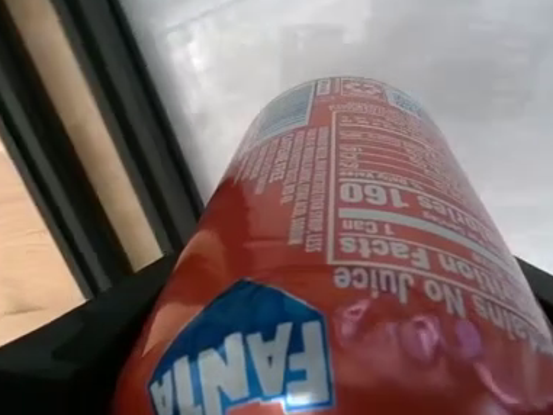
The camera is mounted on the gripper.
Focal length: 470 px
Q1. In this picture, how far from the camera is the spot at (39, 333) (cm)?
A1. 6.8 centimetres

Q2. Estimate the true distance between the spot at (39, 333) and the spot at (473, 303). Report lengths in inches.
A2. 2.4 inches

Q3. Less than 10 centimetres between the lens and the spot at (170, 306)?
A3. Yes

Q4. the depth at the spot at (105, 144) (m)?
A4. 0.225 metres

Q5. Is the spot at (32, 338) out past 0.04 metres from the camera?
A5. Yes

